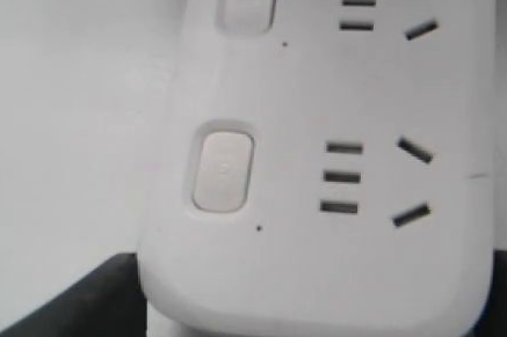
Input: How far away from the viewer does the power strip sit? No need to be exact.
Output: 4in
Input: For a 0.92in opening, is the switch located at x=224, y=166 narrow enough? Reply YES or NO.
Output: YES
